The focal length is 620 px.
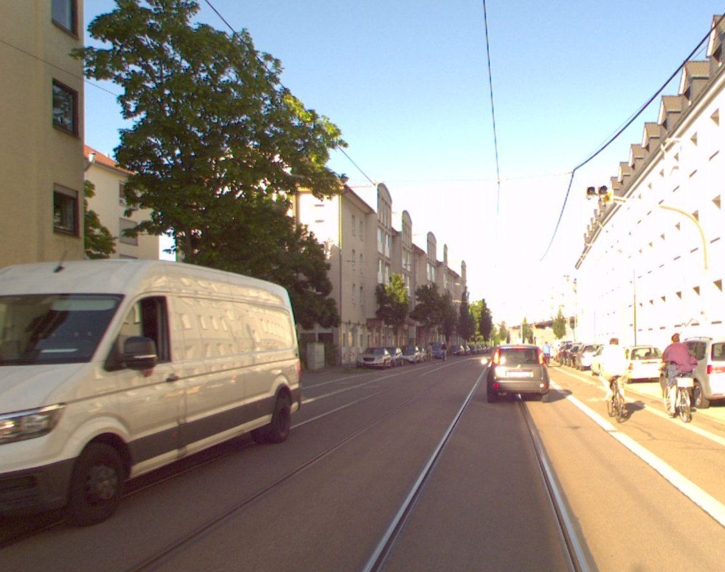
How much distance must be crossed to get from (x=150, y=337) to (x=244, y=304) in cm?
245

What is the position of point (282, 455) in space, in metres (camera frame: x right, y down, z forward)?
(-1.06, 2.36, 8.99)

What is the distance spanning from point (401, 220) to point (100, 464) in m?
60.6

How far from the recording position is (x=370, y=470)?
24.9 ft

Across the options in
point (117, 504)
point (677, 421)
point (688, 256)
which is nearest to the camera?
point (117, 504)

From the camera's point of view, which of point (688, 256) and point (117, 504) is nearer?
point (117, 504)

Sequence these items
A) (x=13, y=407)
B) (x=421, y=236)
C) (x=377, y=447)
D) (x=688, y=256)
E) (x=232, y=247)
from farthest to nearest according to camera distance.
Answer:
(x=421, y=236) > (x=688, y=256) > (x=232, y=247) > (x=377, y=447) > (x=13, y=407)

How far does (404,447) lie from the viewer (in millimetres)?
9141

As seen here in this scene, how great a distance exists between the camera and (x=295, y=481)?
727 centimetres

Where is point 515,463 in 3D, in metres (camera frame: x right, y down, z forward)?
(1.95, 2.22, 7.58)

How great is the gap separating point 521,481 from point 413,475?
4.40ft

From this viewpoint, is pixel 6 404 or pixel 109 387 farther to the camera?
pixel 109 387

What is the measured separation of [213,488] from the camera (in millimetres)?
7102

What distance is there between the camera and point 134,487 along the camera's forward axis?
6308 mm

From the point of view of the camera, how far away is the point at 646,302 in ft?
105

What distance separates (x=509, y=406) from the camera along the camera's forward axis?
1456 centimetres

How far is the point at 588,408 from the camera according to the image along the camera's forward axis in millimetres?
13775

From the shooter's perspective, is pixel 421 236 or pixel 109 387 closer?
pixel 109 387

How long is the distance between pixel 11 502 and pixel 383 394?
14.3 metres

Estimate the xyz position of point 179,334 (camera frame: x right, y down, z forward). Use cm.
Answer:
(-196, 57, 756)

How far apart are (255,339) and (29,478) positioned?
4187 mm

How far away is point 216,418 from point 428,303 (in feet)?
196

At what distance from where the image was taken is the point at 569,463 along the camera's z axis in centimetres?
733
